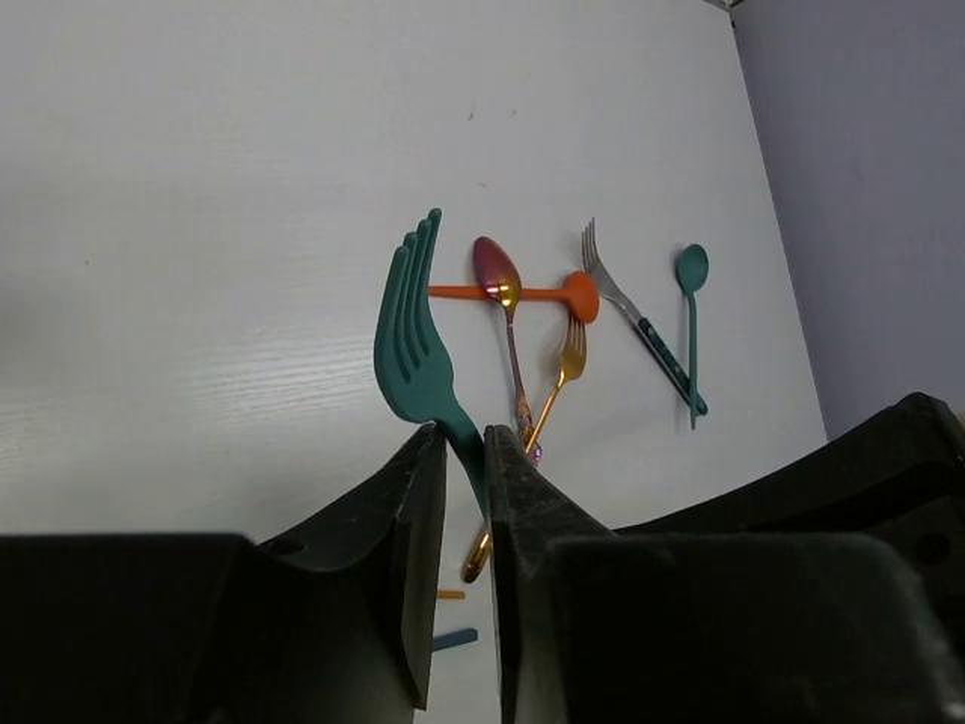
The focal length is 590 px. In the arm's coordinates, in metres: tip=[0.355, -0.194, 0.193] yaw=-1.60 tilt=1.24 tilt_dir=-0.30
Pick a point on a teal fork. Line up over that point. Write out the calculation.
Teal fork: at (413, 365)
Going straight down, the gripper lands at: (463, 434)
Gap right in the picture ≈ -0.021 m
Gap up in the picture ≈ 0.012 m
Picture right, in the arm's axes = (cos(yaw), sin(yaw)) = (cos(-1.60), sin(-1.60)) = (-0.029, -1.000)
Picture up, in the arm's axes = (-sin(yaw), cos(yaw)) = (1.000, -0.029)
Move = gap right × picture right + gap up × picture up = -0.021 × (-0.029, -1.000) + 0.012 × (1.000, -0.029) = (0.013, 0.021) m
Target = tip + move = (0.355, -0.194) + (0.013, 0.021) = (0.368, -0.173) m
Length of the move = √(0.013² + 0.021²) = 0.025 m
Lined up before moving (within 0.02 m)? 0.025 ≥ 0.02, so no
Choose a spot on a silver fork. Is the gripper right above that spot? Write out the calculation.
Silver fork: at (594, 267)
Going straight down, the gripper lands at: (463, 434)
Gap right in the picture ≈ 0.247 m
Gap up in the picture ≈ 0.175 m
Picture right, in the arm's axes = (cos(yaw), sin(yaw)) = (cos(-1.60), sin(-1.60)) = (-0.029, -1.000)
Picture up, in the arm's axes = (-sin(yaw), cos(yaw)) = (1.000, -0.029)
Move = gap right × picture right + gap up × picture up = 0.247 × (-0.029, -1.000) + 0.175 × (1.000, -0.029) = (0.168, -0.252) m
Target = tip + move = (0.355, -0.194) + (0.168, -0.252) = (0.523, -0.446) m
Length of the move = √(0.168² + (-0.252)²) = 0.303 m
Lined up (within 0.02 m)? 0.303 ≥ 0.02, so no
